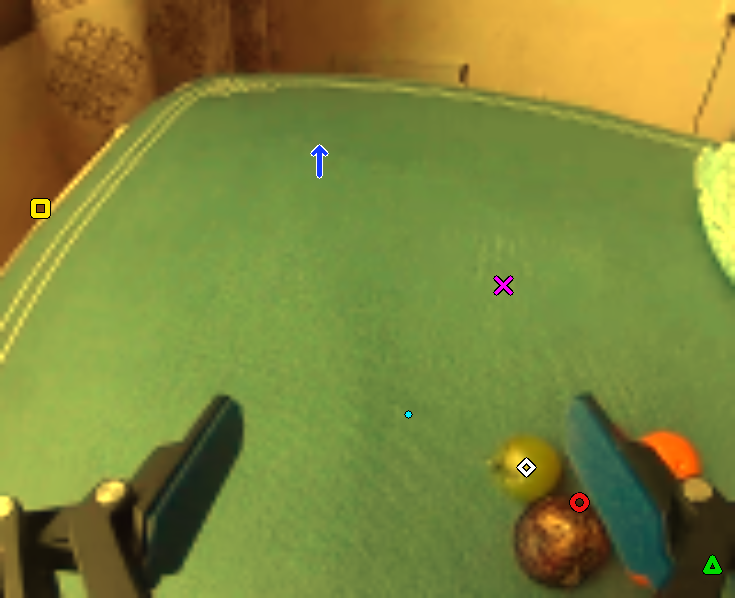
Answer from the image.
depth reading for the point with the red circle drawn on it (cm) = 15
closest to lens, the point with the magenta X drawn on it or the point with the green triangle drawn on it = point with the green triangle drawn on it
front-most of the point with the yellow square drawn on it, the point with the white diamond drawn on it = point with the white diamond drawn on it
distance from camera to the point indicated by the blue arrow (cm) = 35
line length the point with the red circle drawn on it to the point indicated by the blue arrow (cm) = 31
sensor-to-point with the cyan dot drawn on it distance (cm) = 20
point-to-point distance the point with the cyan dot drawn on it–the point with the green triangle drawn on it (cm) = 16
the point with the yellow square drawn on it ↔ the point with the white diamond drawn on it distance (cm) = 63
